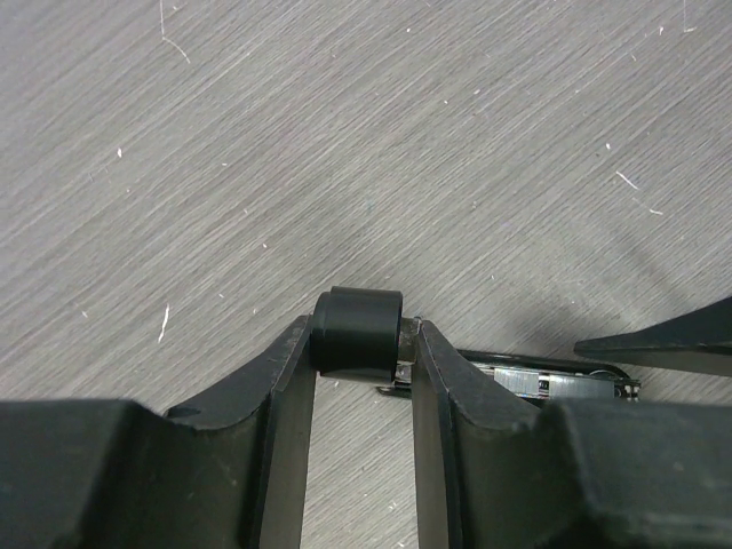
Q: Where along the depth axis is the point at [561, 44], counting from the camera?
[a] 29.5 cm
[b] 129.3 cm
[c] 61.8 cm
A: [a] 29.5 cm
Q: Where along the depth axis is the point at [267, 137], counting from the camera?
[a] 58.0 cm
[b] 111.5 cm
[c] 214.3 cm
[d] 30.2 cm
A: [d] 30.2 cm
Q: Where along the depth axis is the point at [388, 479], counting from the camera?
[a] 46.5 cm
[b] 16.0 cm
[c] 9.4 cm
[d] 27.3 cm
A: [d] 27.3 cm
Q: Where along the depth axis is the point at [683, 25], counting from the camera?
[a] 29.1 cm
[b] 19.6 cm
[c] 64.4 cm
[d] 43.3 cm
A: [a] 29.1 cm
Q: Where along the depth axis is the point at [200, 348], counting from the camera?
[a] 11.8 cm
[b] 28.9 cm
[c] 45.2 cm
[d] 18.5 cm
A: [b] 28.9 cm
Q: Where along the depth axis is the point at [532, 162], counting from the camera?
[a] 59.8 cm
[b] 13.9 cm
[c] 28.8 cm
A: [c] 28.8 cm
